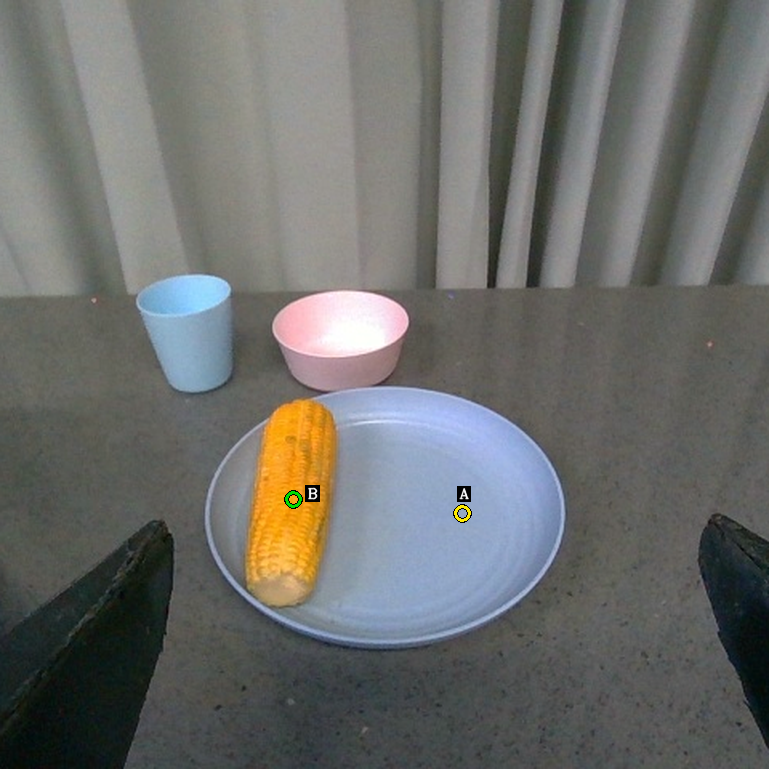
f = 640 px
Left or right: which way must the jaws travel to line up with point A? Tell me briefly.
Right, no doubt.
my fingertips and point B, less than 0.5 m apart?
Yes
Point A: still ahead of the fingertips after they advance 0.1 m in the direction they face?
Yes
